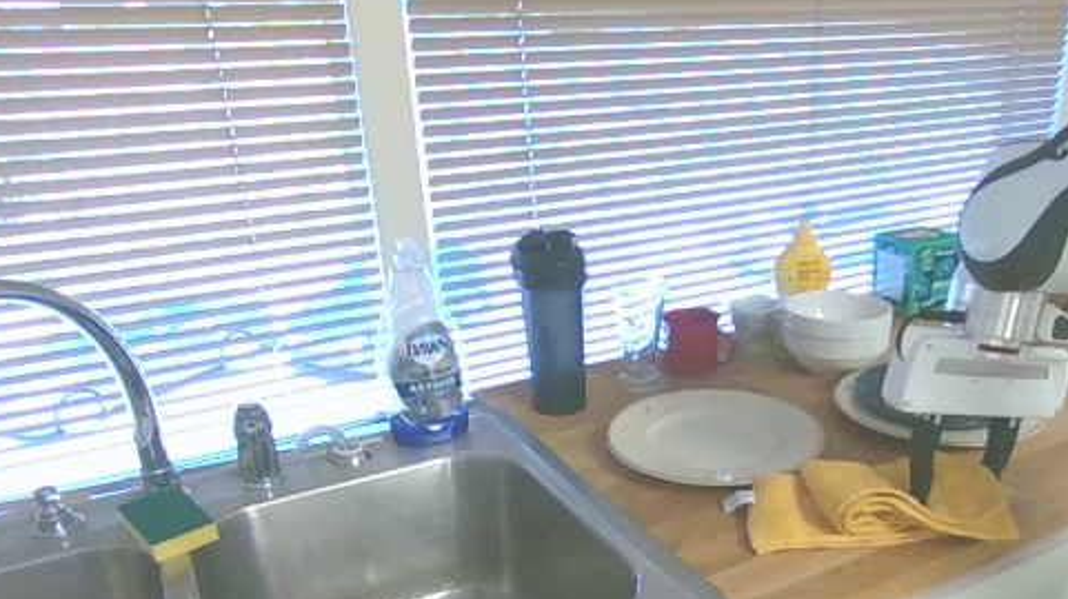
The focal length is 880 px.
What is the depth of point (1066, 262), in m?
0.689
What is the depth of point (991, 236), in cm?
69.0
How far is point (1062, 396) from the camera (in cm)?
88.0
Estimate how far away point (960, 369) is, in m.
0.836
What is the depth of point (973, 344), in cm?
82.9
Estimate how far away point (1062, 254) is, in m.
0.680
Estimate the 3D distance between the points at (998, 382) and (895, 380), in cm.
10.9
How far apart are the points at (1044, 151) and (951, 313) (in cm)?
19.6
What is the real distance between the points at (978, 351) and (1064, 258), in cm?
15.8
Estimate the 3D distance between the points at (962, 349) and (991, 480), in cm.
15.6
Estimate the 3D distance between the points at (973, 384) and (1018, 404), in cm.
6.1
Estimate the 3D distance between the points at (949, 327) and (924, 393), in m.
0.068
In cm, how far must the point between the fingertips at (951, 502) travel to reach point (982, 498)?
3.8
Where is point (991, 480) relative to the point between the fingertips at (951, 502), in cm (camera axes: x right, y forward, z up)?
4.1, 0.0, 2.3
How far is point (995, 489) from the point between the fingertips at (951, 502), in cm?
4.7
